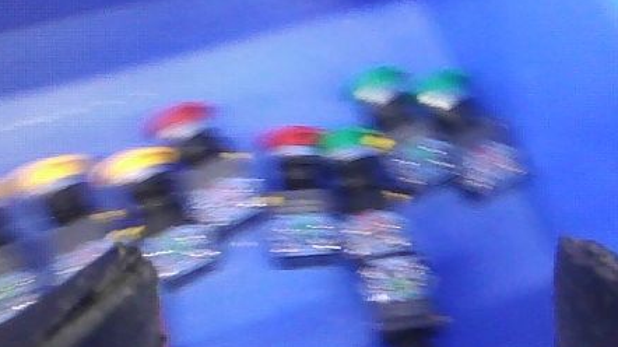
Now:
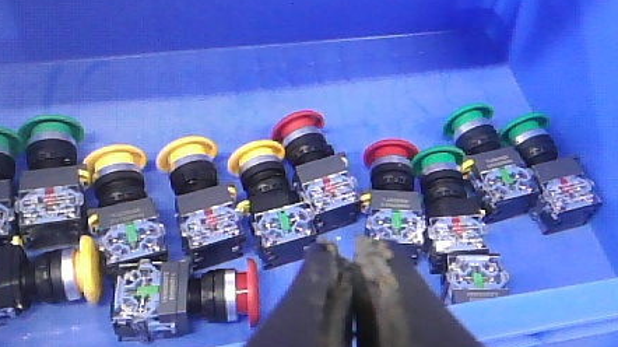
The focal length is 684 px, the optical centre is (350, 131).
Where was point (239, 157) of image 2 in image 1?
[114, 170]
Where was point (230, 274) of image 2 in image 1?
hidden
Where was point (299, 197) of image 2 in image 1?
[193, 212]
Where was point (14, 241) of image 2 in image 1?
out of view
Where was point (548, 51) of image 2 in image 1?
out of view
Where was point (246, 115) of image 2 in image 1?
[118, 106]
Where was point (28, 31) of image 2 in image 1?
out of view
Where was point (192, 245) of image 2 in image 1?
hidden
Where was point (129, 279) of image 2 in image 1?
out of view
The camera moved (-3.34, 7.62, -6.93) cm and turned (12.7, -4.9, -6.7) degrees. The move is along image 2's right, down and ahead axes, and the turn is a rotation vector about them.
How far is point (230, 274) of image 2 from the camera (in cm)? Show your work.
Same point in image 1: hidden, so can't triangulate
Depth by eye ≈ 38.3 cm
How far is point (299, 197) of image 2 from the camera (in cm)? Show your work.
Same point in image 1: (193, 212)
Lens distortion: small
Without the rotation = (193, 212) rotated by (-12.7, 4.9, 6.7) degrees = (230, 353)
Parallax in y = 353 − 197 = 156 px
Pixels from centre = 353 − 131 = 222 px
Depth = (focal length × move down − pixels from centre × move ahead) / parallax = (684 × 7.62 − 222 × (-6.93)) / 156 = (5212.08 − (-1538.46)) / 156 = 6750.54 / 156 = 43.3 cm
